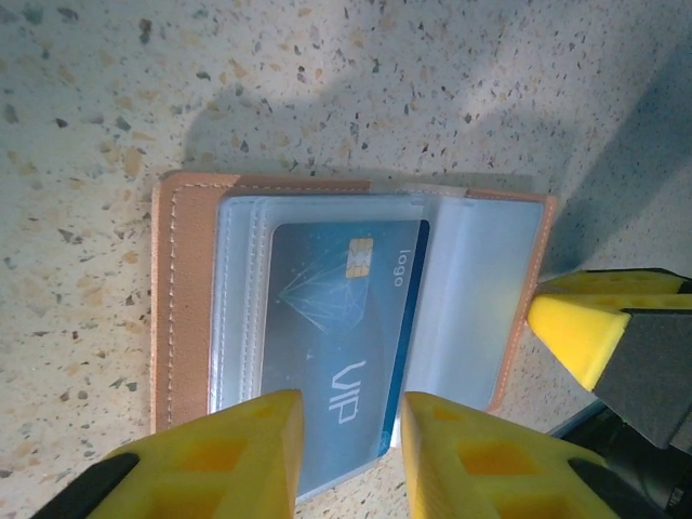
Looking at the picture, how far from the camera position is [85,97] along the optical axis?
0.076 m

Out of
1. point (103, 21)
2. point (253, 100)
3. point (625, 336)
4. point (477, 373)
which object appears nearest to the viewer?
point (103, 21)

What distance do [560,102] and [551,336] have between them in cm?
10.1

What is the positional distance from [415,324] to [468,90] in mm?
81

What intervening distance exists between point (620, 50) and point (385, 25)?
0.157 meters

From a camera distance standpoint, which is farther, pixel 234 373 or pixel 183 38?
pixel 234 373

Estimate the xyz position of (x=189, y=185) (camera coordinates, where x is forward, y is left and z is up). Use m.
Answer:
(0.087, 0.032, 0.015)

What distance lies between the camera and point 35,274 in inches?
3.11

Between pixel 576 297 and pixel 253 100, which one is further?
pixel 576 297

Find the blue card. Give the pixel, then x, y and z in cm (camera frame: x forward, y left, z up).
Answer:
(335, 314), at (11.5, 0.3, -1.5)

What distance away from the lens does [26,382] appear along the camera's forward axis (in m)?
0.083

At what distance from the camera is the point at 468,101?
0.143 meters

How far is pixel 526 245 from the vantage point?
17.1cm

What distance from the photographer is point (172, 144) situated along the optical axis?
88 millimetres

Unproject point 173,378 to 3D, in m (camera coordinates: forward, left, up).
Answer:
(0.097, 0.040, -0.028)

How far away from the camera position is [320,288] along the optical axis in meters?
0.109

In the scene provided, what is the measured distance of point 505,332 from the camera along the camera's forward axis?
0.184 m

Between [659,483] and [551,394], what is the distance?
145mm
